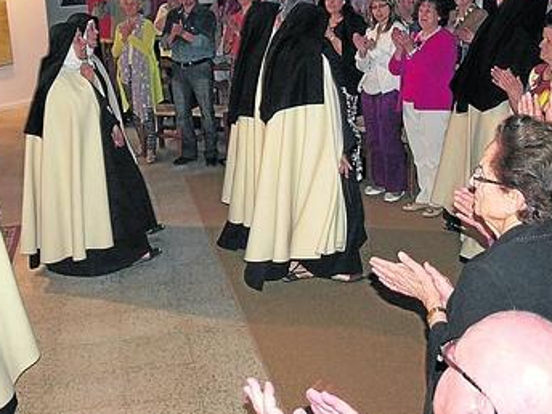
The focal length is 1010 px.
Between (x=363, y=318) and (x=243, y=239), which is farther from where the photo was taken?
(x=243, y=239)

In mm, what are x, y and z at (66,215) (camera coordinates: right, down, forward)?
(-1440, 60, 6847)

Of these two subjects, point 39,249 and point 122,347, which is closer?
point 122,347

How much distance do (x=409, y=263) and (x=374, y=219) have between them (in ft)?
16.7

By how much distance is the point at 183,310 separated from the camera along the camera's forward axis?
6297 millimetres

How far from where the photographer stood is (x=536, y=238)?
2.78 metres

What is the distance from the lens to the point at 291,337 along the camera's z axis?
5.76 meters

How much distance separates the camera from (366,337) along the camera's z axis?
575 cm

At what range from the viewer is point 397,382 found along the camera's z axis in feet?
16.9

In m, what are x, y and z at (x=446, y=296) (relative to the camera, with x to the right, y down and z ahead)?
(0.51, 0.27, 3.07)

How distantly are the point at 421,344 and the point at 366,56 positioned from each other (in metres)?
3.46

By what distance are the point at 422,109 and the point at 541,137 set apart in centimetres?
511

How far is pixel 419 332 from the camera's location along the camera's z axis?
5.79 metres

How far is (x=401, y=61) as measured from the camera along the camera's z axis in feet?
26.9

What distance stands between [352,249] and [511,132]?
376 cm

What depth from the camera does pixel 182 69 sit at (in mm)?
10151

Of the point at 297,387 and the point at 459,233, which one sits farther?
the point at 459,233

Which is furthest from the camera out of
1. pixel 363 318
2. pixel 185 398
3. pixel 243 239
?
pixel 243 239

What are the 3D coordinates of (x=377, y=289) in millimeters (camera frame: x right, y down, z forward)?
(648, 529, 6499)

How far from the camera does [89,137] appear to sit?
683cm

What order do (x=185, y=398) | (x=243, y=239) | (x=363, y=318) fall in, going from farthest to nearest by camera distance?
(x=243, y=239)
(x=363, y=318)
(x=185, y=398)

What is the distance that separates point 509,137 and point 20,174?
332 inches

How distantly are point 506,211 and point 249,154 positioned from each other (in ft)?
13.9
